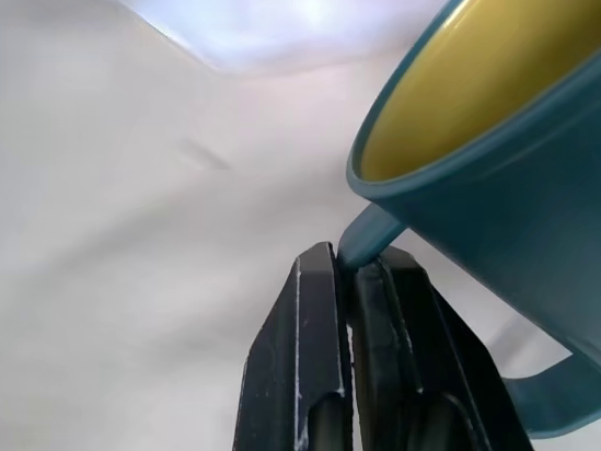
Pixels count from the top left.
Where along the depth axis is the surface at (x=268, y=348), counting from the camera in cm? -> Estimated at 6.4 cm.
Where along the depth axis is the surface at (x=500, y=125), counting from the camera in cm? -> Estimated at 5.2 cm.
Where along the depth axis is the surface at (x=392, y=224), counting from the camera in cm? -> Estimated at 7.1 cm.
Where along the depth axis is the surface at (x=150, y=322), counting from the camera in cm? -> Estimated at 14.1 cm.
